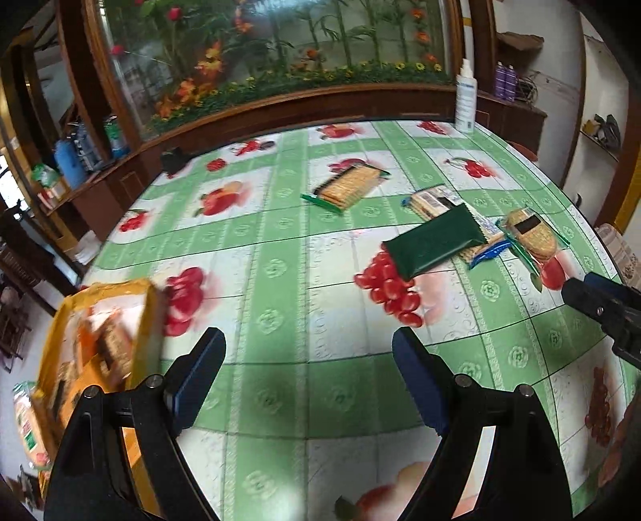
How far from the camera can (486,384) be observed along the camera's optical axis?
13.0 cm

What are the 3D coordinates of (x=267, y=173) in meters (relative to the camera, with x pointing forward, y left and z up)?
(0.379, 0.067, 0.144)

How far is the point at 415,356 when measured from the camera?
84mm

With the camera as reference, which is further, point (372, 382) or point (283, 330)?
point (283, 330)

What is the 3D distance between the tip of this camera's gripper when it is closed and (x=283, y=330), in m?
0.071

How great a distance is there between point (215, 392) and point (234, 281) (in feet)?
0.367

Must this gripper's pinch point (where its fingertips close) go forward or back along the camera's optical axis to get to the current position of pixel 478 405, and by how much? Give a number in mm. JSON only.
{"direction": "back", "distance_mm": 77}

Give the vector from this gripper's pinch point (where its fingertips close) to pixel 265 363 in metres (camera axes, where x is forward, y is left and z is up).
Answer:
(0.048, 0.033, -0.043)

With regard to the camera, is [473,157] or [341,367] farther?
[473,157]

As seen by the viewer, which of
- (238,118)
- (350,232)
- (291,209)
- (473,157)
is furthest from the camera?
(238,118)

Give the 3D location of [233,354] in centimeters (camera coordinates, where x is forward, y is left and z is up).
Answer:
(18.7, 6.1, -7.5)

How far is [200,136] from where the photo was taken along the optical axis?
41.24 inches

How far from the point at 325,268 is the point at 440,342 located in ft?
0.399

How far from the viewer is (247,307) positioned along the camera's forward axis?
21.6cm

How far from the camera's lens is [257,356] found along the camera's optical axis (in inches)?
7.22

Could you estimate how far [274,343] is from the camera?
0.189 m

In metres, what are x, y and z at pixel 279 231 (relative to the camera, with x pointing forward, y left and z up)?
(0.278, 0.033, 0.036)

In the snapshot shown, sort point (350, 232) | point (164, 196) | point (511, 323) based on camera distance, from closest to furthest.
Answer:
point (511, 323), point (350, 232), point (164, 196)

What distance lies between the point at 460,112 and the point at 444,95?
0.828m

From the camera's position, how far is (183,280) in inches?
10.00

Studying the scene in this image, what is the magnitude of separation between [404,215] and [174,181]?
458 millimetres

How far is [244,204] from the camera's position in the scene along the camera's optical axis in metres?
0.332

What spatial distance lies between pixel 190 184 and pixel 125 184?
1.079 meters

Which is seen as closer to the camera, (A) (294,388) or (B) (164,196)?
(A) (294,388)

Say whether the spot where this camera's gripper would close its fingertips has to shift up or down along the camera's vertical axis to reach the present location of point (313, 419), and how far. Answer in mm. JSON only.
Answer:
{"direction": "down", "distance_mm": 72}

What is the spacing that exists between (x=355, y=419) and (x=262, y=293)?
136 mm

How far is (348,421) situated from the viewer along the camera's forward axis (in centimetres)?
13.9
